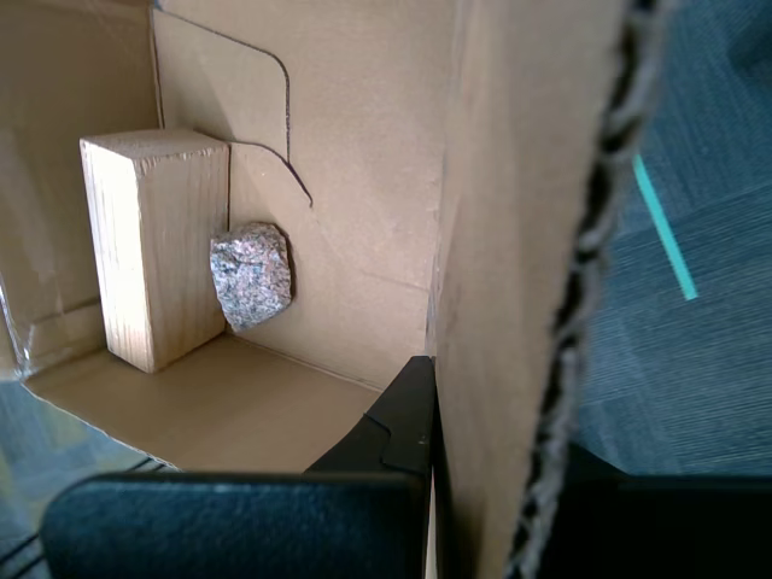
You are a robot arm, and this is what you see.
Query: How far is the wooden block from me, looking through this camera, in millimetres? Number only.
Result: 221
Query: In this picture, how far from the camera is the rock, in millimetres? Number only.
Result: 248
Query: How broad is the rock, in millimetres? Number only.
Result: 42
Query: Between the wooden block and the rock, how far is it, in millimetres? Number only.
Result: 50
